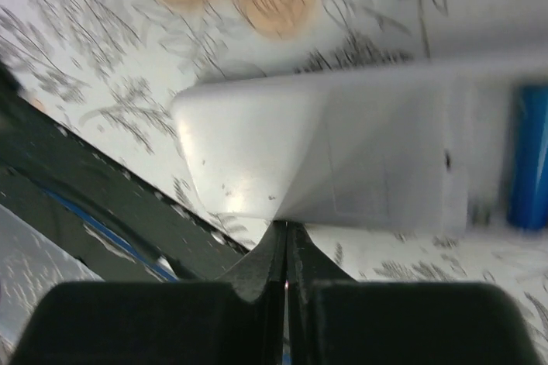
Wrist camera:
Input: Left or right of the claw is the blue battery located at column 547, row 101?
Output: Right.
